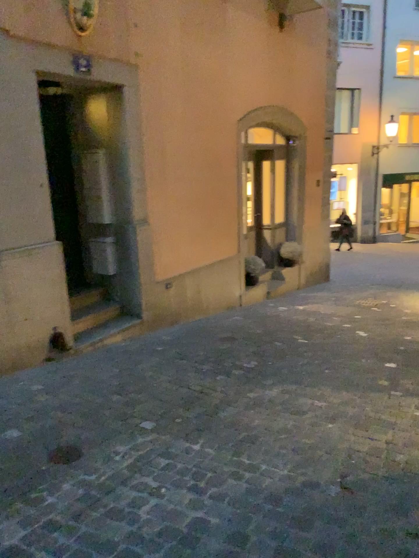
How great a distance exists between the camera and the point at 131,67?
15.0 ft

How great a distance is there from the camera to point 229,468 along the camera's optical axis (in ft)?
8.13

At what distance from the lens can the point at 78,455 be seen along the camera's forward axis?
2.58 metres

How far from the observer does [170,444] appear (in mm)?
2734

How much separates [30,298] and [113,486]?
79.3 inches

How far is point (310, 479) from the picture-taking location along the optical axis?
2.38 metres

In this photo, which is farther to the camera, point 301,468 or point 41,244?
point 41,244

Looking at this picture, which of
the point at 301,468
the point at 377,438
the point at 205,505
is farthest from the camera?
the point at 377,438

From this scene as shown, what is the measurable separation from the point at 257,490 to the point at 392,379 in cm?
208

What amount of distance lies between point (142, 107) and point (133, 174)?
70 cm

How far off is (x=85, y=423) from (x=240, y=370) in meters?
1.54

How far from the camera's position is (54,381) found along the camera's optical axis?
359 cm

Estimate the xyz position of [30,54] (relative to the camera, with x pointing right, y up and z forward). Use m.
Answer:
(-1.40, 1.72, 3.62)

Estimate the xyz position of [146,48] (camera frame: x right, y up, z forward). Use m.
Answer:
(-0.63, 2.28, 4.66)

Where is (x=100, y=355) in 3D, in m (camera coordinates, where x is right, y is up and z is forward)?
(-1.00, -0.76, 4.24)

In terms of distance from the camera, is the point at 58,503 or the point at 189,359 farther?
the point at 189,359

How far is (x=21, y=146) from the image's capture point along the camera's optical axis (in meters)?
3.65

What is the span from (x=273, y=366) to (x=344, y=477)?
182 centimetres

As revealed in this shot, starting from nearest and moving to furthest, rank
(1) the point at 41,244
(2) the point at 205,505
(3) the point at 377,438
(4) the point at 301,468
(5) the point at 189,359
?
(2) the point at 205,505
(4) the point at 301,468
(3) the point at 377,438
(1) the point at 41,244
(5) the point at 189,359

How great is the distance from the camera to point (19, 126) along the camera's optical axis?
3609 millimetres

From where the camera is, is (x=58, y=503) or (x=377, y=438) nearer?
(x=58, y=503)

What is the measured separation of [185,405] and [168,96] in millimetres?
3302

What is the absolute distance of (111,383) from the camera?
3613mm
